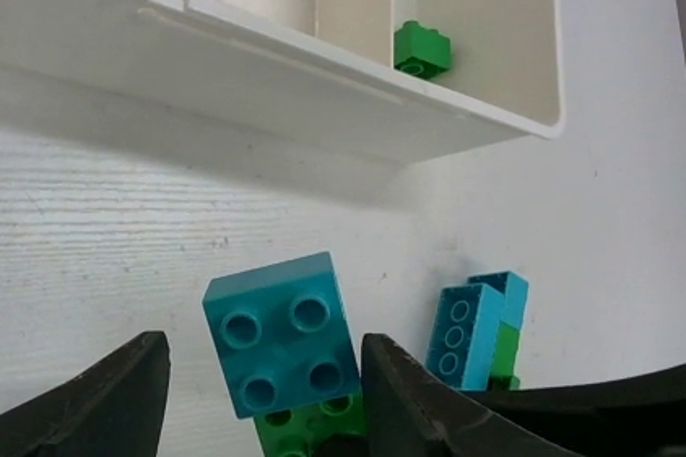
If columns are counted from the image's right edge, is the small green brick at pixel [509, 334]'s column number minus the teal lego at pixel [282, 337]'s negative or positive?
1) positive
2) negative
2
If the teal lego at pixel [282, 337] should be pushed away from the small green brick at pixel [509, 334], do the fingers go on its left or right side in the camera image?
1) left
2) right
2
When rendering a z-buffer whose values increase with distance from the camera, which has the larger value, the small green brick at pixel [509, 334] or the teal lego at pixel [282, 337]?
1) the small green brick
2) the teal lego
1
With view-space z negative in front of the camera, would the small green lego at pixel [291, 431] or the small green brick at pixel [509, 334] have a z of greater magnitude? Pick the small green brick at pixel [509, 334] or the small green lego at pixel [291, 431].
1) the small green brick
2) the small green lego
1
